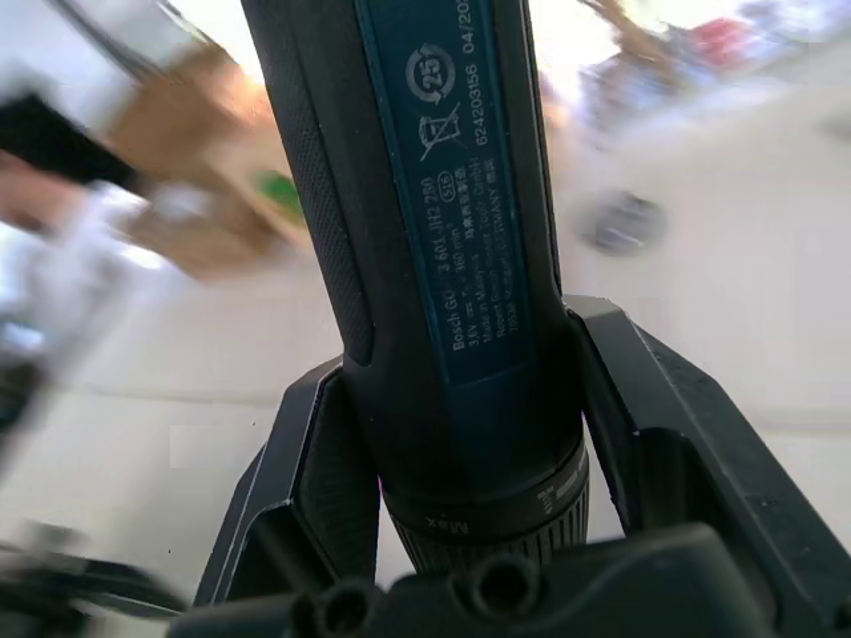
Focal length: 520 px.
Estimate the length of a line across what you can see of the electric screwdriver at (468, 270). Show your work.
Real size ≈ 3.0 cm
Opposite edges: (328, 290), (556, 259)
Size in the image = √((556 - 328)² + (290 - 259)²) = 230 px
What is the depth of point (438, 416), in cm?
7.1
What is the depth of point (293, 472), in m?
0.06
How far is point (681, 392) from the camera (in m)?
0.06
